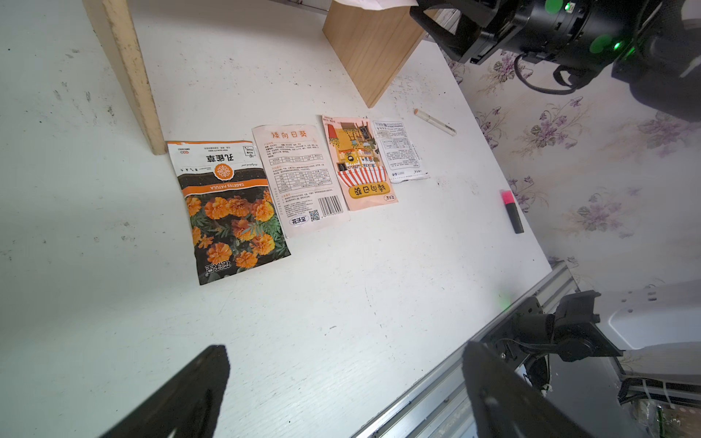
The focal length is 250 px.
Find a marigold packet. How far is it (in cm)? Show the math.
Location: (234, 222)
Edge pixels: (215, 141), (245, 270)
Apparent size = √((245 - 215)² + (270 - 141)²) = 132 px
True size ≈ 17.4 cm
Distance = focal length · true size / apparent size = 250 · 17.4 / 132 = 33.0 cm
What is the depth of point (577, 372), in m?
0.536
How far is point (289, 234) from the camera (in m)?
0.350
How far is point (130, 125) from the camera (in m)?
0.304
